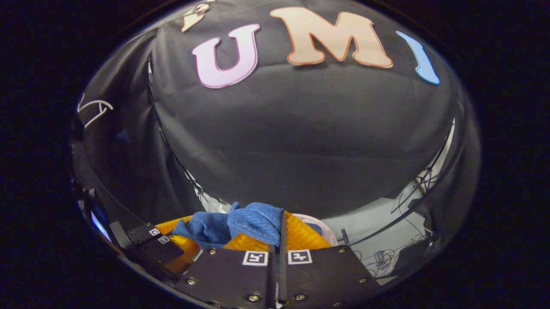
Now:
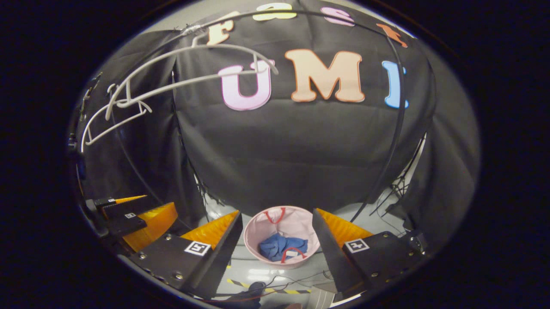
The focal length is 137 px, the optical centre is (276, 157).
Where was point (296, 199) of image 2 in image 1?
[306, 200]
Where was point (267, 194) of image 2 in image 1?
[270, 194]
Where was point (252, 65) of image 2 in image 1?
[230, 34]
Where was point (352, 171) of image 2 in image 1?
[380, 164]
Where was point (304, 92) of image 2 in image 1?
[305, 52]
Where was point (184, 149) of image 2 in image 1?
[167, 145]
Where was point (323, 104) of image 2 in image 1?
[337, 68]
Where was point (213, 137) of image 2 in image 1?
[194, 127]
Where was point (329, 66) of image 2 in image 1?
[334, 23]
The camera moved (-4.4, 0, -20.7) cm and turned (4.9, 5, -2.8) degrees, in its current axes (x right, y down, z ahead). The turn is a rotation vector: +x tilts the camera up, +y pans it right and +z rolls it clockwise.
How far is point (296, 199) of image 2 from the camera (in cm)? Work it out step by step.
In image 1: (306, 200)
Lens distortion: too large to triangulate
Estimated depth ≈ 86.1 cm
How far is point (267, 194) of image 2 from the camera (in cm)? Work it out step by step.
In image 1: (270, 194)
Lens distortion: too large to triangulate
Estimated depth ≈ 86.5 cm
